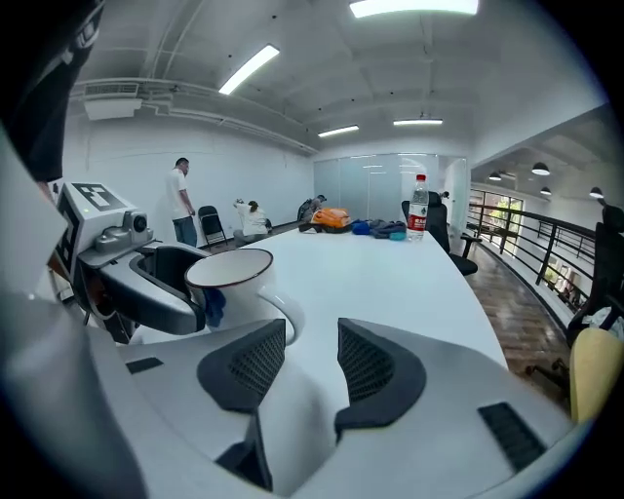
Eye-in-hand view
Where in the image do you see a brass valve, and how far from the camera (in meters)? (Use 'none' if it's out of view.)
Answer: none
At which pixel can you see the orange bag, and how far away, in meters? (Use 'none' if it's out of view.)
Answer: (333,219), 0.6 metres
